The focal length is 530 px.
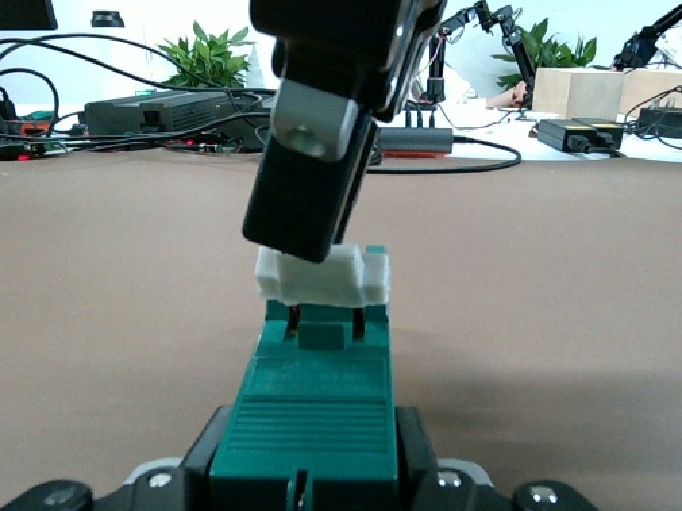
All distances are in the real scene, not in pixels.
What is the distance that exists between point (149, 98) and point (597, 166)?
2.062 feet

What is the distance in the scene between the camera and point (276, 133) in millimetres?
125

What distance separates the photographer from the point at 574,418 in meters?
0.18

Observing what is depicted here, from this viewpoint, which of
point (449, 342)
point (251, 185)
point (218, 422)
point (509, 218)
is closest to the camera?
point (218, 422)

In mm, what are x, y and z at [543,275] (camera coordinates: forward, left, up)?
(297, -117, -11)

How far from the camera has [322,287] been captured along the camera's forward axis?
0.16m

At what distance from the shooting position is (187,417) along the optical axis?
185mm

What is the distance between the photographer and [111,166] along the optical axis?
23.03 inches

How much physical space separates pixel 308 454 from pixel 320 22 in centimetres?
9.7

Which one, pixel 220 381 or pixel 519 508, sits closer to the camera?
pixel 519 508

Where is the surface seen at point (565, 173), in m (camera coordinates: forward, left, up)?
(0.542, -0.236, 0.086)

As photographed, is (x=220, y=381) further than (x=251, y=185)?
No

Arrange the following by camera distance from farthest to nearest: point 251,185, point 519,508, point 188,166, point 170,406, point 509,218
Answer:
point 188,166 → point 251,185 → point 509,218 → point 170,406 → point 519,508

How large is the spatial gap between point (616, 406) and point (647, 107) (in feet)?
2.74

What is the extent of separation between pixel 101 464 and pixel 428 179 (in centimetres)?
41.5

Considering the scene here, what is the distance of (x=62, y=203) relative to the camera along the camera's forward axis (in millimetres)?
449

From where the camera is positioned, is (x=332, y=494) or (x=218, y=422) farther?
(x=218, y=422)

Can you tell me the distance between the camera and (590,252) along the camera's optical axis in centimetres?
33.1

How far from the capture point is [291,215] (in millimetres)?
135

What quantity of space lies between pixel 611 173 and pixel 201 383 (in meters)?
0.50

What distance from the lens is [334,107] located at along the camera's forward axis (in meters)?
0.12

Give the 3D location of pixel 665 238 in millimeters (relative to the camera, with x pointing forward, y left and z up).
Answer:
(352, -224, 12)

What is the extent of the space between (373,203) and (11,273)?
0.26 meters
